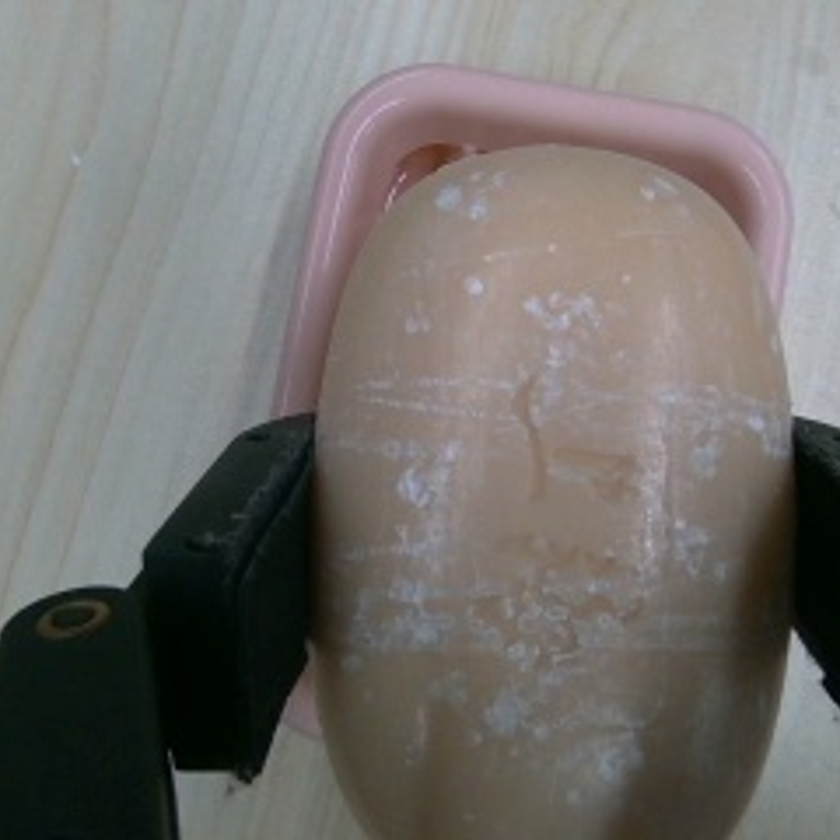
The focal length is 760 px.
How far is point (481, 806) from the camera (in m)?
0.07
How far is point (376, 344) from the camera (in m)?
0.08
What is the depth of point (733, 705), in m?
0.08
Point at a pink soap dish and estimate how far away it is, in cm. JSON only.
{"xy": [435, 113], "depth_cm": 13.9}
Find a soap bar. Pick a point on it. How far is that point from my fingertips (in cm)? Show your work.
Where the fingertips would meet: at (541, 470), depth: about 11.4 cm
Soap bar: at (554, 498), depth: about 7.4 cm
Ahead = object depth - fingertip depth = 7.4 - 11.4 = -4.0 cm
Right of the fingertips: about -0.2 cm
Down from the fingertips: about 0.0 cm
Distance = sqrt(ahead^2 + right^2 + down^2) = sqrt((-4.0)^2 + (-0.2)^2 + 0.0^2) = 4.0 cm
